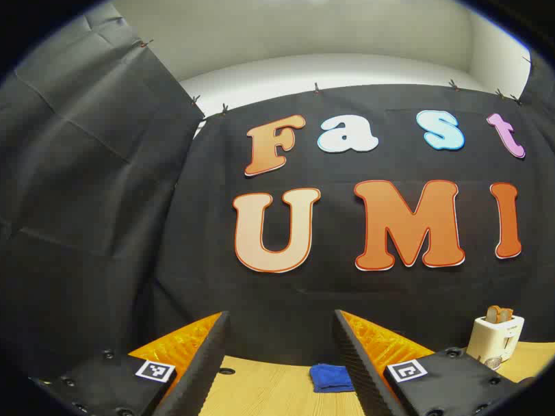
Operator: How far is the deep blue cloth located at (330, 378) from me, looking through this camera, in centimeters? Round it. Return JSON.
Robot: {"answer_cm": 41}
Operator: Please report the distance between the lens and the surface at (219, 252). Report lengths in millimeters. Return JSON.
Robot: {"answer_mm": 800}
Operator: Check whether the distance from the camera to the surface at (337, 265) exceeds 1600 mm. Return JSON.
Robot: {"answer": false}
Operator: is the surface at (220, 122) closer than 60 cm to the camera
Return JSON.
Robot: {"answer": false}
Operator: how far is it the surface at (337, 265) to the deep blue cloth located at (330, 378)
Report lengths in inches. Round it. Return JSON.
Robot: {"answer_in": 16}
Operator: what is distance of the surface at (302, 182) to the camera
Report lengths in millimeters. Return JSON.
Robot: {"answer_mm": 813}
